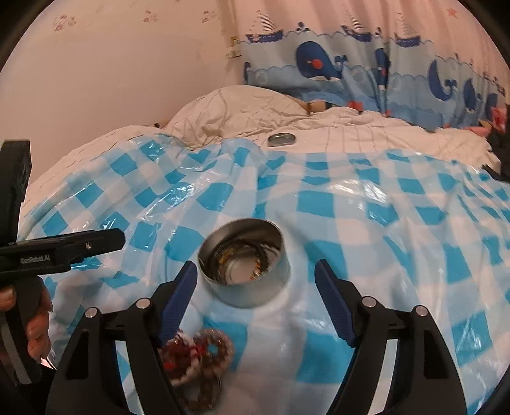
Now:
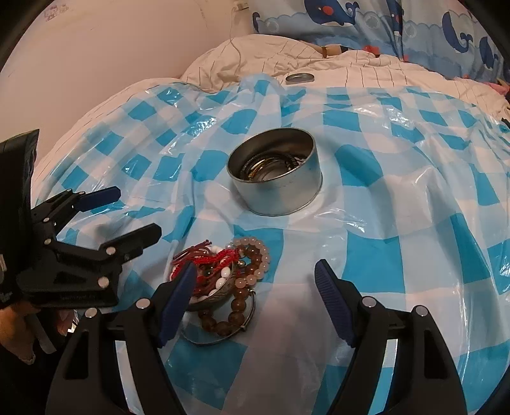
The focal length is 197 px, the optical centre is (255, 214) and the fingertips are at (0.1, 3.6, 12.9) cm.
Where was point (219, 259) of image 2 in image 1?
[189, 350]
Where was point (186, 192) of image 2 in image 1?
[160, 271]
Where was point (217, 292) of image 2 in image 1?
[188, 377]
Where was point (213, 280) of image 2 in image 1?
[183, 367]
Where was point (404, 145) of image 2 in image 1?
[376, 233]
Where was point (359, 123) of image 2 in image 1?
[333, 207]
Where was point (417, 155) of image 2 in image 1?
[386, 249]
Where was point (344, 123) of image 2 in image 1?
[318, 207]
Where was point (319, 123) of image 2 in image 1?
[293, 209]
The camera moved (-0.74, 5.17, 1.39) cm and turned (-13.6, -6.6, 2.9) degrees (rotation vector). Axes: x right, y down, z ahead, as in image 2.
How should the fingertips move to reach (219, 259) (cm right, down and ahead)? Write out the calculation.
Match in image 1: (189, 350)
Lens distortion: too large to triangulate
Depth ≈ 15.1 cm
Right of the camera ≈ -2.9 cm
Down from the camera ≈ 3.6 cm
Offset = (right, down, depth) - fingertips = (-2.9, 3.6, 15.1) - (0.1, 3.6, 12.9) = (-3.0, 0.0, 2.2) cm
Would closing now pinch that exact spot? no
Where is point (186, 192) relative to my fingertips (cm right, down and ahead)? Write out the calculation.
Match in image 1: (160, 271)
Lens distortion: too large to triangulate
Depth ≈ 24.5 cm
Right of the camera ≈ -9.0 cm
Down from the camera ≈ -2.8 cm
Offset = (right, down, depth) - fingertips = (-9.0, -2.8, 24.5) - (0.1, 3.6, 12.9) = (-9.1, -6.4, 11.6) cm
Would closing now pinch that exact spot? no
